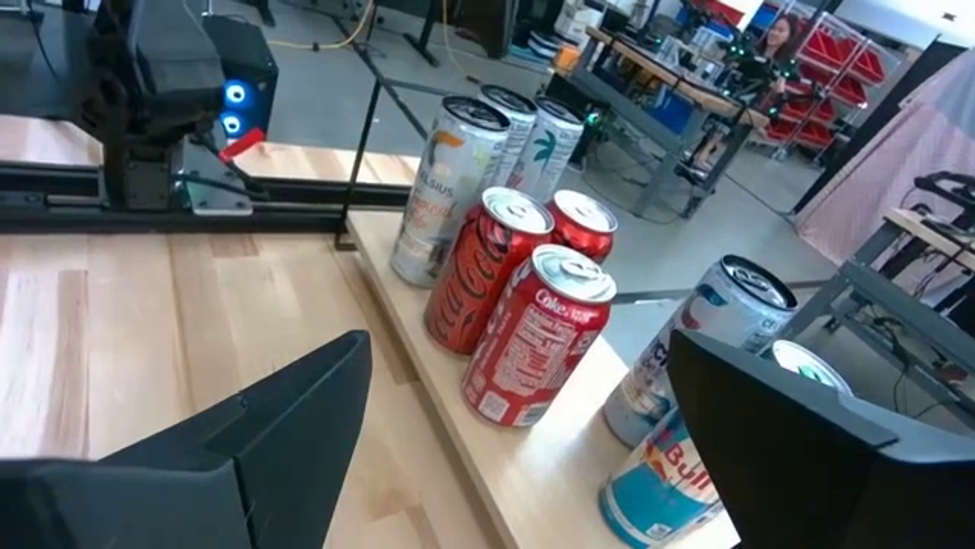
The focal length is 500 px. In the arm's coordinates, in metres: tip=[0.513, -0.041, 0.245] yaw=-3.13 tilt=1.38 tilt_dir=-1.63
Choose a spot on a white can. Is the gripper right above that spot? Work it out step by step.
White can: pixel (468, 134)
Spot straight below the gripper: below the image
Offset right in the image ≈ -0.009 m
Offset up in the image ≈ 0.276 m
Image right, in the arm's axes = (cos(yaw), sin(yaw)) = (cos(-3.13), sin(-3.13)) = (-1.000, -0.012)
Image up, in the arm's axes = (-sin(yaw), cos(yaw)) = (0.012, -1.000)
Move = offset right · image right + offset up · image up = -0.009 · (-1.000, -0.012) + 0.276 · (0.012, -1.000) = (0.012, -0.276) m
New position = tip + move = (0.513, -0.041) + (0.012, -0.276) = (0.525, -0.317) m
Distance to move = √(0.012² + (-0.276)²) = 0.276 m
Lined up (within 0.02 m)? 0.276 ≥ 0.02, so no
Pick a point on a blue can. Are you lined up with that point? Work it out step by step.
Blue can: pixel (658, 496)
Spot straight below the gripper: below the image
Offset right in the image ≈ 0.149 m
Offset up in the image ≈ 0.090 m
Image right, in the arm's axes = (cos(yaw), sin(yaw)) = (cos(-3.13), sin(-3.13)) = (-1.000, -0.012)
Image up, in the arm's axes = (-sin(yaw), cos(yaw)) = (0.012, -1.000)
Move = offset right · image right + offset up · image up = 0.149 · (-1.000, -0.012) + 0.090 · (0.012, -1.000) = (-0.148, -0.092) m
New position = tip + move = (0.513, -0.041) + (-0.148, -0.092) = (0.365, -0.133) m
Distance to move = √((-0.148)² + (-0.092)²) = 0.174 m
Lined up (within 0.02 m)? 0.174 ≥ 0.02, so no
